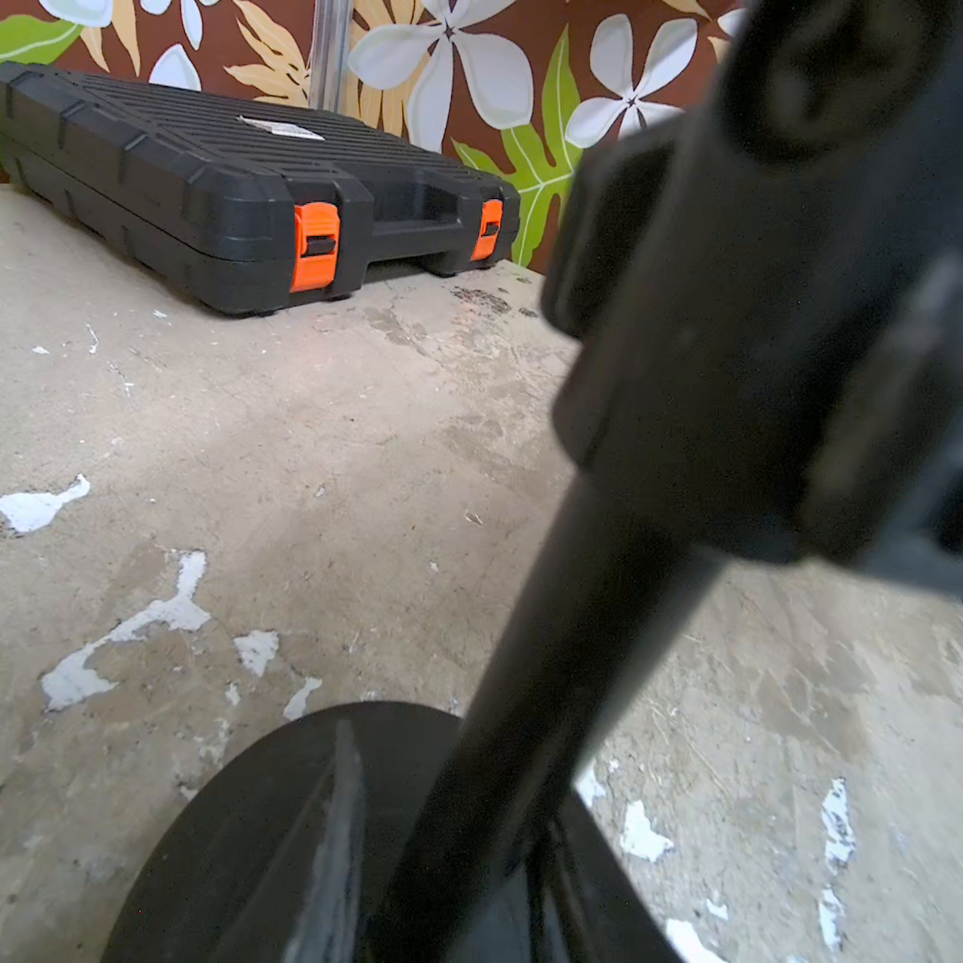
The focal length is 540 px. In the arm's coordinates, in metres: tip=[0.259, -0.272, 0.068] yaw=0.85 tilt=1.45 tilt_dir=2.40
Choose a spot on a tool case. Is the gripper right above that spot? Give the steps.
Tool case: at (254, 198)
Where the gripper would land: (394, 923)
Gap right in the picture ≈ -0.118 m
Gap up in the picture ≈ 0.281 m
Picture right, in the arm's axes = (cos(yaw), sin(yaw)) = (cos(0.85), sin(0.85)) = (0.660, 0.751)
Picture up, in the arm's axes = (-sin(yaw), cos(yaw)) = (-0.751, 0.660)
Move = gap right × picture right + gap up × picture up = -0.118 × (0.660, 0.751) + 0.281 × (-0.751, 0.660) = (-0.289, 0.097) m
Goal = tip + move = (0.259, -0.272) + (-0.289, 0.097) = (-0.030, -0.175) m
Length of the move = √((-0.289)² + 0.097²) = 0.305 m
Lined up (within 0.02 m)? 0.305 ≥ 0.02, so no
